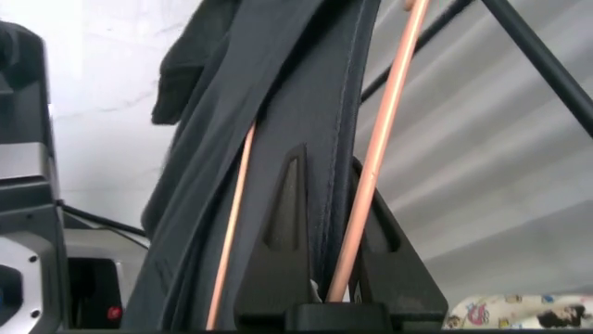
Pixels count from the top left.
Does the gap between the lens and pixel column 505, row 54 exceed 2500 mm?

no

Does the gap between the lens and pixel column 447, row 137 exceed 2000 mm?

no

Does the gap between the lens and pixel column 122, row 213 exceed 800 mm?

yes

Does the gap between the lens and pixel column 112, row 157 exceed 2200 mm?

no

